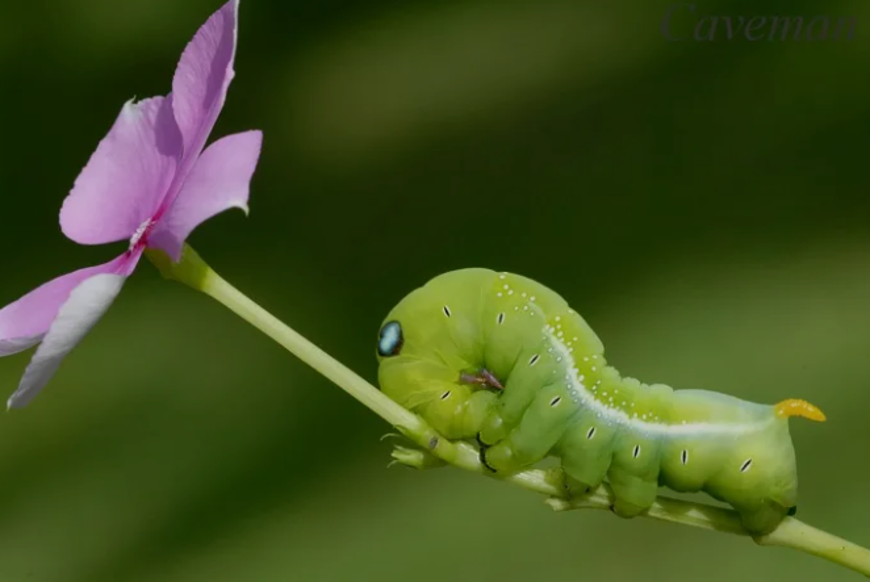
distance from camera to the flower petal at pixel (125, 175)?
(A) 44.9 cm
(B) 21.6 cm
=> B
I need the length of the flower petal at pixel (125, 175).
(A) 2.0 cm
(B) 3.0 cm
=> A
